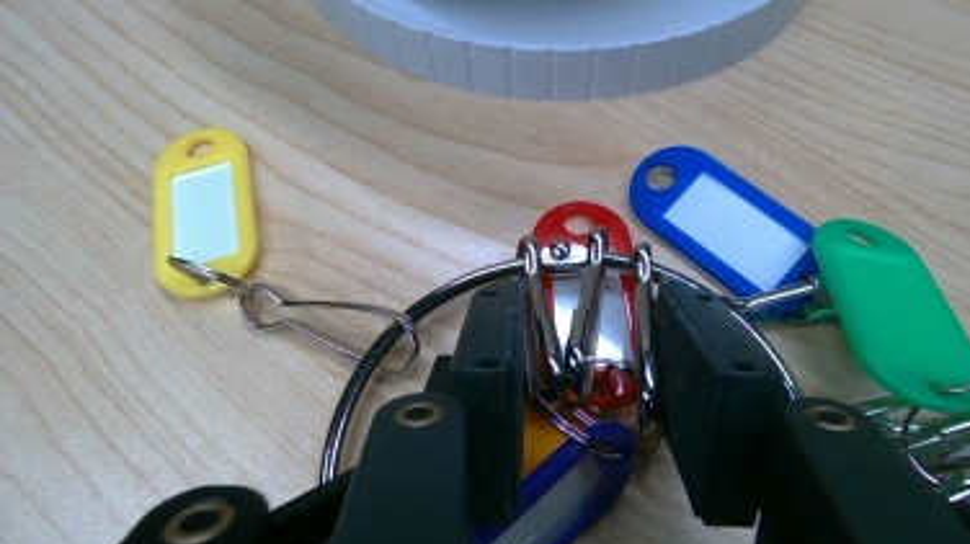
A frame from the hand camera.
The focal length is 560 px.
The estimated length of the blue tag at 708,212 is 43 mm.
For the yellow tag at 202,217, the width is 22 mm.
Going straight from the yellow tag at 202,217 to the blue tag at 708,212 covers 111 mm.
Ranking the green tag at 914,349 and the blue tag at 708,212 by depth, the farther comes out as the blue tag.
